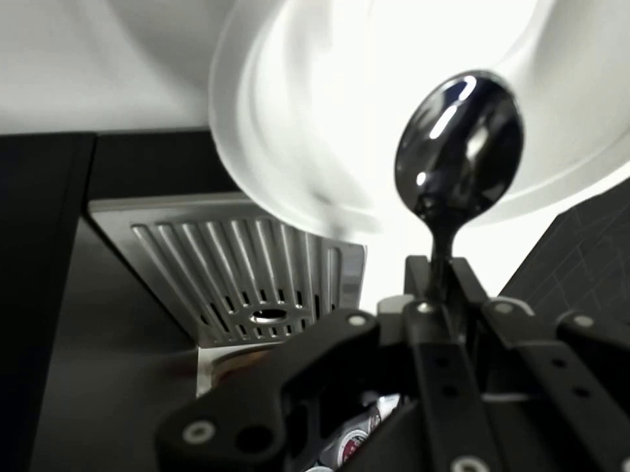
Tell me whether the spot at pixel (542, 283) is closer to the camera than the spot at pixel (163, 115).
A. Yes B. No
B
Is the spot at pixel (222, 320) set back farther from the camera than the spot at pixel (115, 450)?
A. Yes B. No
A
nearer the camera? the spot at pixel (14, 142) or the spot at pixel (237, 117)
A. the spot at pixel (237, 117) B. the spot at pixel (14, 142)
A
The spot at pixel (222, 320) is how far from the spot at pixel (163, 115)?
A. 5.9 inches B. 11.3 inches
A
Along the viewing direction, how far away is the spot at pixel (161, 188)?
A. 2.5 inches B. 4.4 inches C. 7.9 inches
C
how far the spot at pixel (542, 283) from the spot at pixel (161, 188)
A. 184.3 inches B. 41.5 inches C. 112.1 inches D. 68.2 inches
C
